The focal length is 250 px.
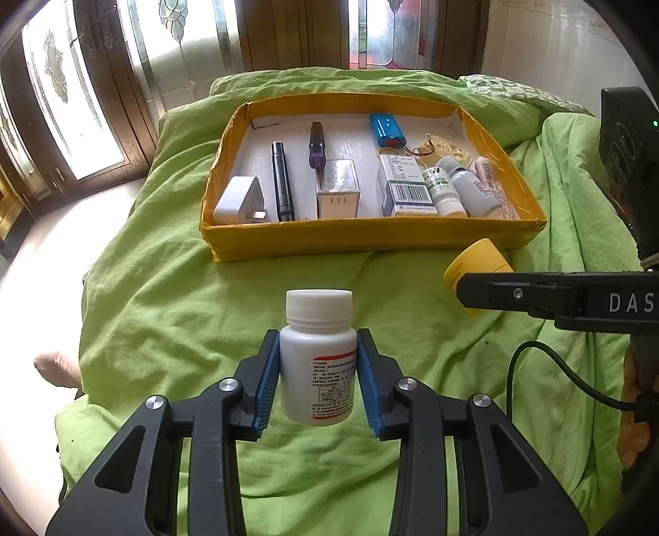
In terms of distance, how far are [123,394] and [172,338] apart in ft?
0.223

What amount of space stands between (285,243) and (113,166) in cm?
151.6

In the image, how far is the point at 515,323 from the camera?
0.537 feet

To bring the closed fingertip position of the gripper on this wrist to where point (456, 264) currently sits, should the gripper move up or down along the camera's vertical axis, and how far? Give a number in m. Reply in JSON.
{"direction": "up", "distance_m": 0.038}

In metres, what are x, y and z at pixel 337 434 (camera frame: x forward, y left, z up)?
(0.134, -0.013, -0.101)

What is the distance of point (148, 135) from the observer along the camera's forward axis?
91.6 centimetres

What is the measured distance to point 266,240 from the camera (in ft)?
0.575

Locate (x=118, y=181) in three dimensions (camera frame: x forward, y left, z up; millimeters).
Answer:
(1084, 1172, 526)

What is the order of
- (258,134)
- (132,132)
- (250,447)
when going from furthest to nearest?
(132,132)
(258,134)
(250,447)

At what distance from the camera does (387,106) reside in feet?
0.940

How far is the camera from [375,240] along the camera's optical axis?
0.595 feet

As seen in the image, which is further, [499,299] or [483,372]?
[483,372]

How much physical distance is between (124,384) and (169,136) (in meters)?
0.304

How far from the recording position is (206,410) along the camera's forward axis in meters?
0.063

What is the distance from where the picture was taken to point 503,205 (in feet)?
0.701

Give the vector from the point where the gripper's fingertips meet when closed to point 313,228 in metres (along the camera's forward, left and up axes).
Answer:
(0.036, 0.002, 0.063)

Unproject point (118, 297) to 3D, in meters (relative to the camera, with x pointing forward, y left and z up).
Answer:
(0.159, 0.162, -0.021)

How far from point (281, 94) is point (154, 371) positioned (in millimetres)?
355

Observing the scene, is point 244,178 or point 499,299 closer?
point 499,299

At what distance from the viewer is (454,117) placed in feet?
0.931

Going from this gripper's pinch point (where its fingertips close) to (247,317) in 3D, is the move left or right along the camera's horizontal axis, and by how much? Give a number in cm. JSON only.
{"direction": "left", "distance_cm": 4.8}

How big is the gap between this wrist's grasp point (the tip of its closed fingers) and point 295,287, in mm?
60

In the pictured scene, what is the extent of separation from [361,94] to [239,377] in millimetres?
342

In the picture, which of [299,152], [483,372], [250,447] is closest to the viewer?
[250,447]

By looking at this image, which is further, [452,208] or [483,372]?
[452,208]

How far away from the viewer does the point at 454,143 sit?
27.4 centimetres

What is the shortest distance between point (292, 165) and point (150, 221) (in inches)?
6.08
